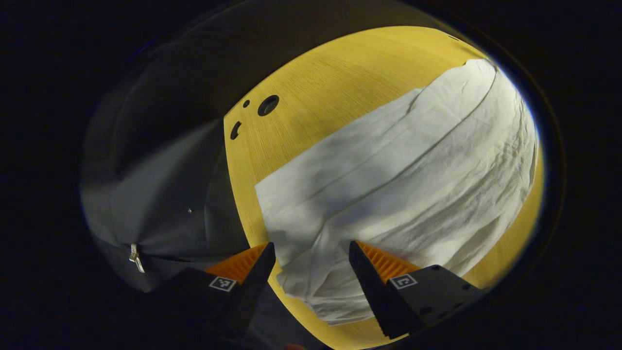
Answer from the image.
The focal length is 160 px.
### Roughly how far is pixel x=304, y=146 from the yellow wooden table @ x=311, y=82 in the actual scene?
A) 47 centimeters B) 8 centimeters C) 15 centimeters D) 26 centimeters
C)

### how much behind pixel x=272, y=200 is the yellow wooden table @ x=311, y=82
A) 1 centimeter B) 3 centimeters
B)

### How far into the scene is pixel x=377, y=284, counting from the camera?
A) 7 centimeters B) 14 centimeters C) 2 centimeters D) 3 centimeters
A)

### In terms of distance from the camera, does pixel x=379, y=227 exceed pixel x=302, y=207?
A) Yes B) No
B)

